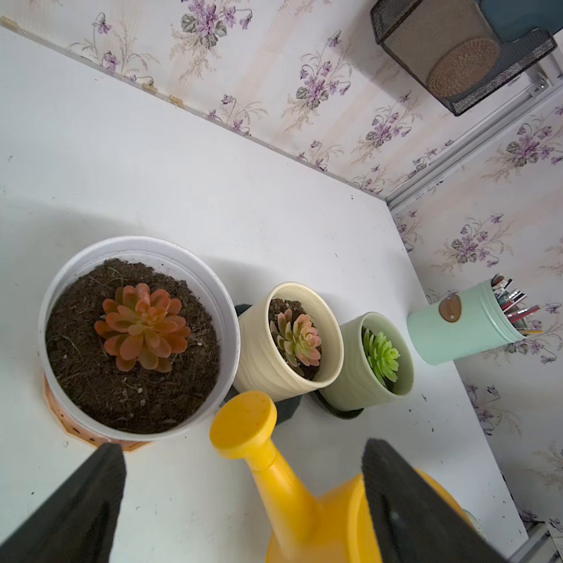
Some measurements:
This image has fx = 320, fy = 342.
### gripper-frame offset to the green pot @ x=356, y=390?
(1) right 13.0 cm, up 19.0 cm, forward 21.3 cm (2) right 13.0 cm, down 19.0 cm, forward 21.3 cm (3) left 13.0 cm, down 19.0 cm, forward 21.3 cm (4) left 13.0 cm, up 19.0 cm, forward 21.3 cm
2

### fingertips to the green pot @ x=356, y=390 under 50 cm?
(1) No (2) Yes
2

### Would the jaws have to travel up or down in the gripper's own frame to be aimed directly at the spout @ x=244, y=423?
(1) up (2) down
2

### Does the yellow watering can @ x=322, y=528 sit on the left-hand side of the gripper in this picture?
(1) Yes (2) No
2

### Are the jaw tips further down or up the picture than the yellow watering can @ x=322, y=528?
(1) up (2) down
1

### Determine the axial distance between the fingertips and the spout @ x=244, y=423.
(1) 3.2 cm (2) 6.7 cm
2

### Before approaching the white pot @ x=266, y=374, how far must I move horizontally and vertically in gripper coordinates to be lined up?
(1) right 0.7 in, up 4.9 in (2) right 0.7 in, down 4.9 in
2

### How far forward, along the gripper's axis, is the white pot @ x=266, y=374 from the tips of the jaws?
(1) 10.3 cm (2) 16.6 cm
2

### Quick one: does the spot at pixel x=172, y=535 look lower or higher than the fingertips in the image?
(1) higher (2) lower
2

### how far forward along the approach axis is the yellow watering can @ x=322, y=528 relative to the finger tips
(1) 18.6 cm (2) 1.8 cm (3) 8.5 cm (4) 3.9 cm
4

